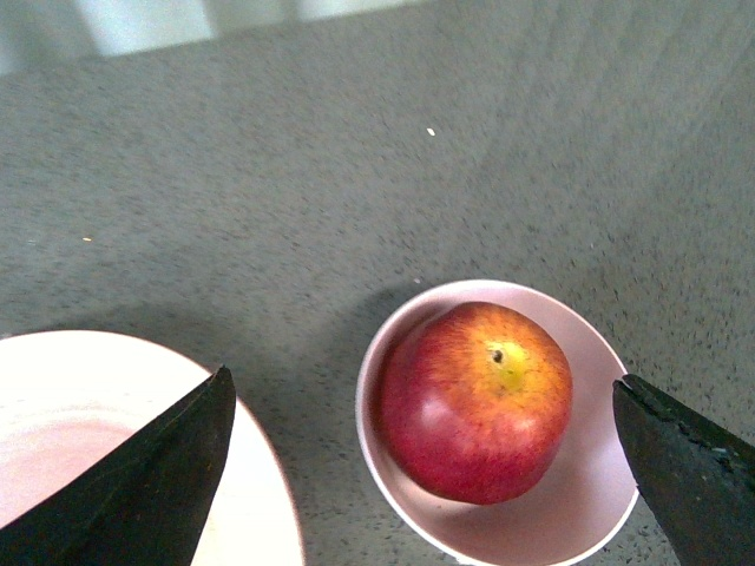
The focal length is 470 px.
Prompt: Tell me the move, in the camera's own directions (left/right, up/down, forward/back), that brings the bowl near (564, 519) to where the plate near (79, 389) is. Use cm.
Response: left 21.8, then up 4.3, then forward 4.0

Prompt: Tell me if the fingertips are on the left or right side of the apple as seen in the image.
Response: left

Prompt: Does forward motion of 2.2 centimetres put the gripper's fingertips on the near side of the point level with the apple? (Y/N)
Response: Y

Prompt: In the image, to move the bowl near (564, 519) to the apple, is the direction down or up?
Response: up

